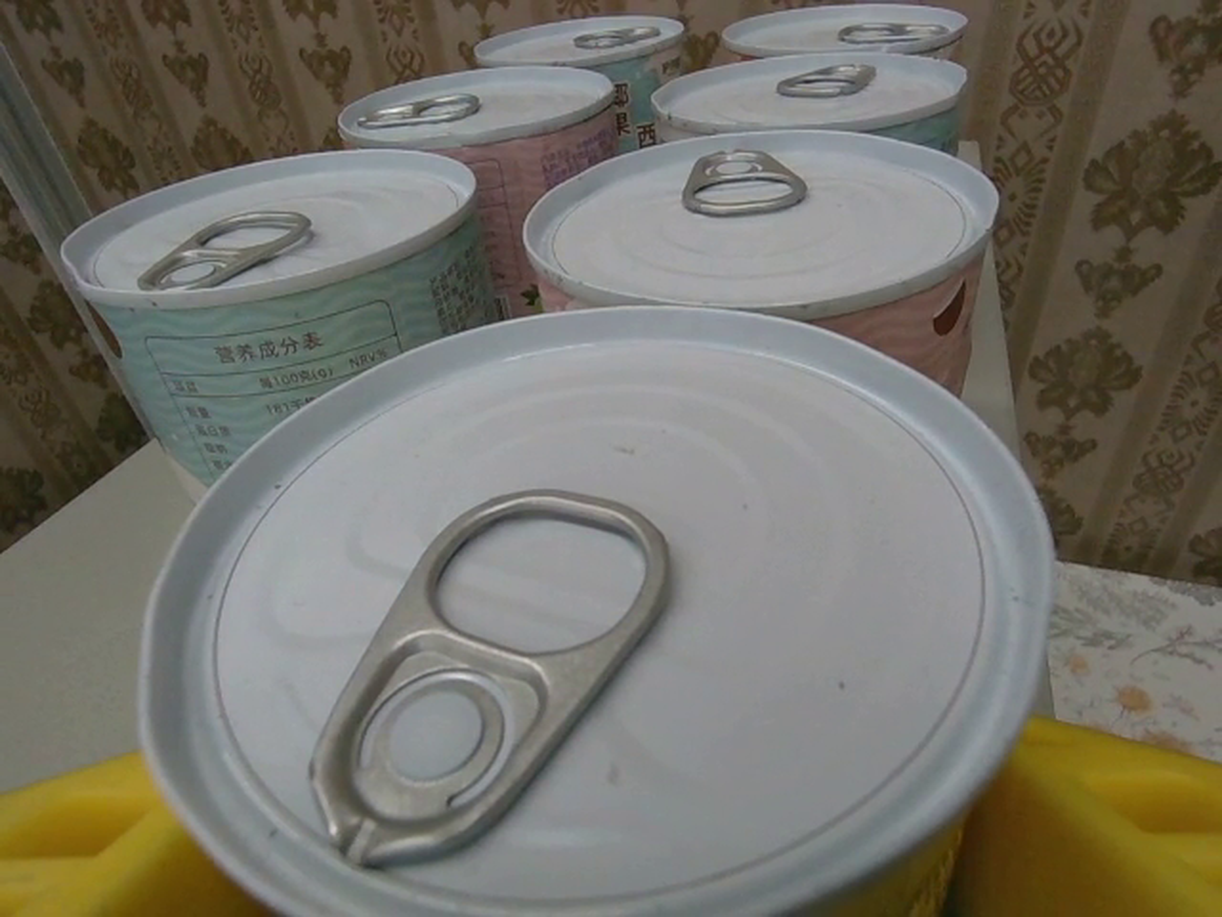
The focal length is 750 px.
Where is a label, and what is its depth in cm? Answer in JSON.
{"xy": [218, 373], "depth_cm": 11.9}
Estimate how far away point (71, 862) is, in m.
0.059
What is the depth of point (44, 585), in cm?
15.3
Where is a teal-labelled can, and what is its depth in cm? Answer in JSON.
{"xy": [902, 96], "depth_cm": 16.5}
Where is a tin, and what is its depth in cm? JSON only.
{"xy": [854, 234], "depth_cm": 11.0}
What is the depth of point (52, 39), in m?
0.640
